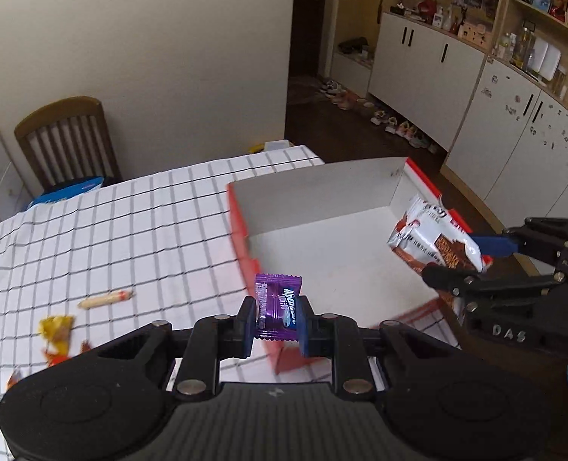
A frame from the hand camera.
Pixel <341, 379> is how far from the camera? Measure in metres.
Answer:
approximately 0.064 metres
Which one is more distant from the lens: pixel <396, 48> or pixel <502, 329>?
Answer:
pixel <396, 48>
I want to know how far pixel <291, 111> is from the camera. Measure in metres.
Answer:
approximately 2.298 metres
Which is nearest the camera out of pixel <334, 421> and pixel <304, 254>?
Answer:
pixel <334, 421>
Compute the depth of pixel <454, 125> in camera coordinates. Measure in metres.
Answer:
approximately 1.607 metres
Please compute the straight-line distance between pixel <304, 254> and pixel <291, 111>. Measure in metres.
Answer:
approximately 2.169 metres
